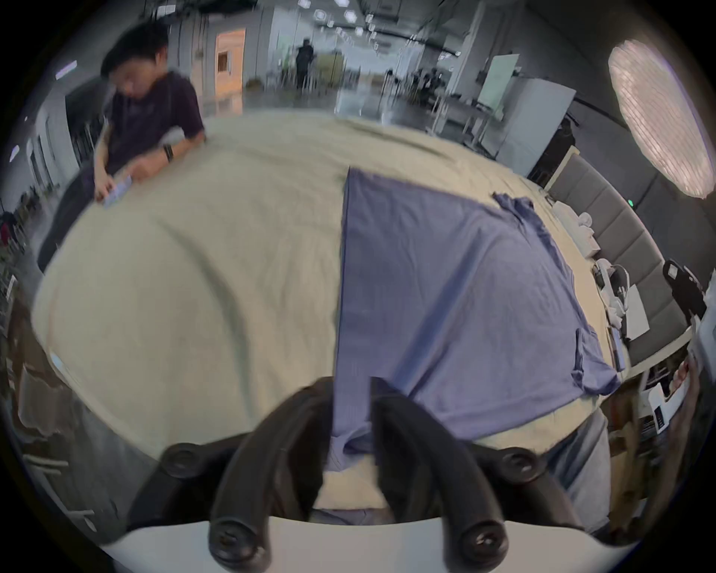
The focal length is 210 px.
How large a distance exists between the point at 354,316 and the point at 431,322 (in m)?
0.09

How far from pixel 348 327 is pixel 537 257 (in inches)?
19.76

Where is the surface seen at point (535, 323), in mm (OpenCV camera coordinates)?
(306, 62, 279)

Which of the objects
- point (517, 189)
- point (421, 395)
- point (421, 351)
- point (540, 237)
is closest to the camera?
point (421, 395)

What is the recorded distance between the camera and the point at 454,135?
301.0cm

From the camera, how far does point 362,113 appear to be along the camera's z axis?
8.815 ft

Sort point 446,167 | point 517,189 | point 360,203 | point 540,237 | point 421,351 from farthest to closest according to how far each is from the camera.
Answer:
point 517,189
point 446,167
point 540,237
point 360,203
point 421,351

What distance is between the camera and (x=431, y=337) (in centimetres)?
22.8

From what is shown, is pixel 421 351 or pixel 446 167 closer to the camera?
pixel 421 351

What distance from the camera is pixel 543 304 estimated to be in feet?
1.02

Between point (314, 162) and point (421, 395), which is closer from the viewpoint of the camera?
point (421, 395)

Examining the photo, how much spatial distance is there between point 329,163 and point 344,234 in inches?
9.09

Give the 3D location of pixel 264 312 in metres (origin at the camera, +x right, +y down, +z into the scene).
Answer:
(-0.097, 0.026, 0.206)

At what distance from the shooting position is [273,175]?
34.8 centimetres

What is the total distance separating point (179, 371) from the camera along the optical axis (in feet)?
0.49

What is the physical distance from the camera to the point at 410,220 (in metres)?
0.34

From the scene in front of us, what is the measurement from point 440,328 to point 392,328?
62 millimetres

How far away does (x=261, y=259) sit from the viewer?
24.1cm

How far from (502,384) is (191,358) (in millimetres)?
358

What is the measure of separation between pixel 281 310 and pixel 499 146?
4.13m

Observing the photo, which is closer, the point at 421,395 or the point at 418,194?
the point at 421,395

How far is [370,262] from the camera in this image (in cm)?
26.9

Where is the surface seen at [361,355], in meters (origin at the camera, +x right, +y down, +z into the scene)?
(0.004, 0.068, 0.203)
